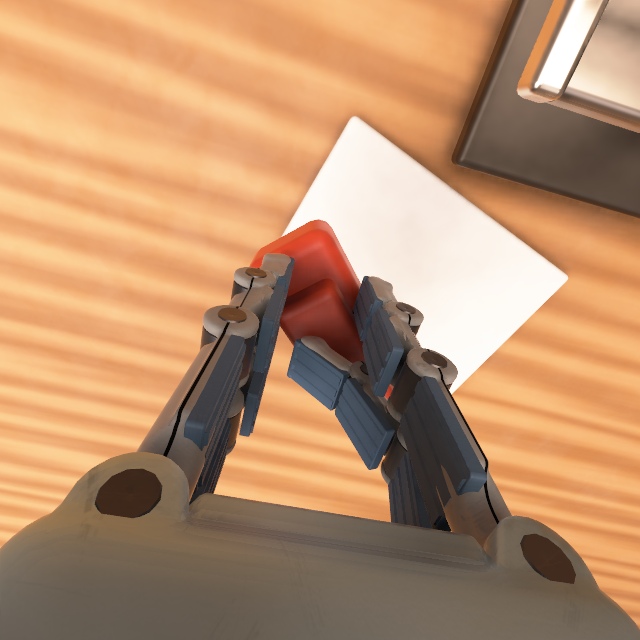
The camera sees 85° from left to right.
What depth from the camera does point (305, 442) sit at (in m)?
0.384

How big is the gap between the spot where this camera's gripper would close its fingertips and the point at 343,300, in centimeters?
2.0

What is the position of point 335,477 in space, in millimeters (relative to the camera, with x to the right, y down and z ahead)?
(18, 185, 410)

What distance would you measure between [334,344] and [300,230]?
5.7cm

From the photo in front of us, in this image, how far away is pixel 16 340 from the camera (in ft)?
1.063

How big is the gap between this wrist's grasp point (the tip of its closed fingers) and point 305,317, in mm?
9

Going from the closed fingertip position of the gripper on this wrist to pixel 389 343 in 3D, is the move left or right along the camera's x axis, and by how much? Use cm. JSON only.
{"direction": "right", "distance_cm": 2.3}

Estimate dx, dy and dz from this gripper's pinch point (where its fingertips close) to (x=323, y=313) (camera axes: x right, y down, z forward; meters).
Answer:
(0.003, -0.008, 0.002)

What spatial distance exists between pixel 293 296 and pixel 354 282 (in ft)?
0.100

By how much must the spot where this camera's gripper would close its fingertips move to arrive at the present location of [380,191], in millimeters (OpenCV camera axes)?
(46, -100, 108)

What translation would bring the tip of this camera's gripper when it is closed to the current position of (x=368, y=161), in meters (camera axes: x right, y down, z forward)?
(0.036, -0.118, 0.099)

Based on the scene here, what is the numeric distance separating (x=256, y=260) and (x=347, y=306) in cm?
4.8

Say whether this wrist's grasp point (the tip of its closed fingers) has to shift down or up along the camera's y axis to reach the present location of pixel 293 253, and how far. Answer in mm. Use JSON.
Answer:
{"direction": "up", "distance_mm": 35}

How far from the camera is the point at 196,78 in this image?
0.232 m

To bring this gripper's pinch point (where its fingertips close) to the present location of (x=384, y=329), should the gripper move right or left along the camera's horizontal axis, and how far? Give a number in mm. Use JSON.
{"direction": "right", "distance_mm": 23}

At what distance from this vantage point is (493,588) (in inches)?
1.80

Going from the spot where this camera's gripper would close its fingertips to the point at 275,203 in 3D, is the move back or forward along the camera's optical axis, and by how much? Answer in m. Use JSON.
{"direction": "forward", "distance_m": 0.120}

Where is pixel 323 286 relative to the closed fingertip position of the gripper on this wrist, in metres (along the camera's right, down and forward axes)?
(0.003, -0.020, 0.001)

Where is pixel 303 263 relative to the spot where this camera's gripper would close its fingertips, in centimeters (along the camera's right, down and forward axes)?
(-0.6, -3.1, 0.8)

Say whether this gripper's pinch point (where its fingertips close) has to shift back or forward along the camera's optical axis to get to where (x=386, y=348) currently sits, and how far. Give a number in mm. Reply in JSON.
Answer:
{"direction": "back", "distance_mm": 41}
